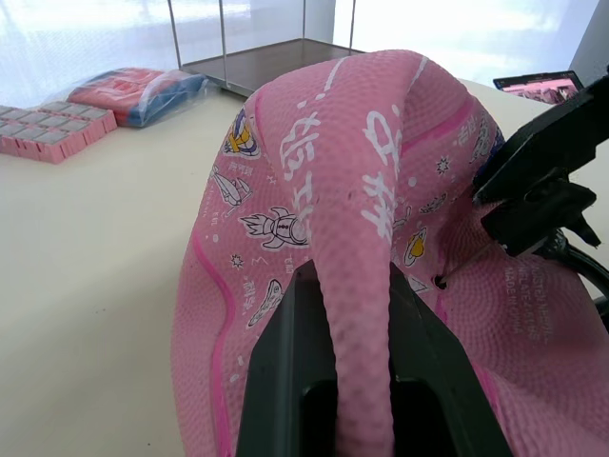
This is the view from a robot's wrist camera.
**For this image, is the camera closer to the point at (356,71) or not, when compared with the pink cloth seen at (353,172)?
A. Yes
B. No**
B.

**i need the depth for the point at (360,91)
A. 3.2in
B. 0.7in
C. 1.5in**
A.

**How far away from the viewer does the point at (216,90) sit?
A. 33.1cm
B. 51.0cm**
B.

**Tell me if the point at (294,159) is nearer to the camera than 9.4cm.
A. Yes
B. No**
A.

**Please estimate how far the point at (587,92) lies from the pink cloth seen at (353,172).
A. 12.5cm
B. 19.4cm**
A.

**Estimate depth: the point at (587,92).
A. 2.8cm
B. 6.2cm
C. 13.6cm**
C.

